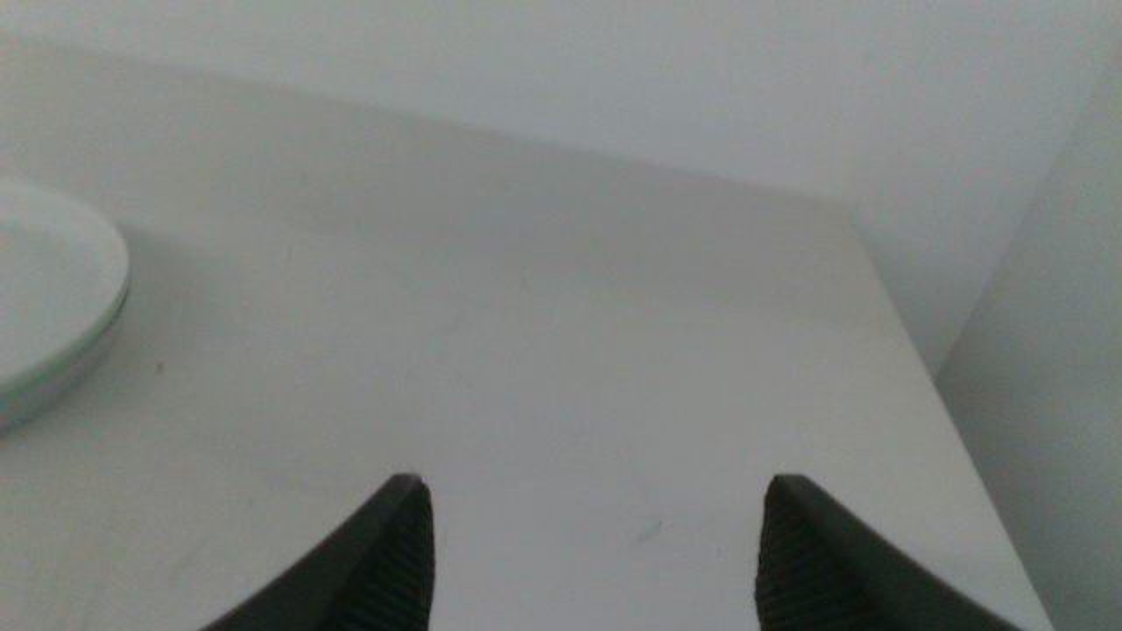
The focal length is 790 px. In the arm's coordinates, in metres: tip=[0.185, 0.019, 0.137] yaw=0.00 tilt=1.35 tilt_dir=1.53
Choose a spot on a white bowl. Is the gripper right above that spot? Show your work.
White bowl: pixel (44, 263)
Going straight down, the gripper lands: below the picture
Gap right in the picture ~ -0.227 m
Gap up in the picture ~ 0.237 m
Picture right, in the arm's axes = (cos(yaw), sin(yaw)) = (cos(0.00), sin(0.00)) = (1.000, 0.000)
Picture up, in the arm's axes = (-sin(yaw), cos(yaw)) = (0.000, 1.000)
Move = gap right * picture right + gap up * picture up = -0.227 * (1.000, 0.000) + 0.237 * (0.000, 1.000) = (-0.227, 0.237) m
Goal = tip + move = (0.185, 0.019) + (-0.227, 0.237) = (-0.042, 0.256) m
Length of the move = sqrt((-0.227)**2 + 0.237**2) = 0.328 m
Lined up (within 0.02 m)? 0.328 >= 0.02, so no
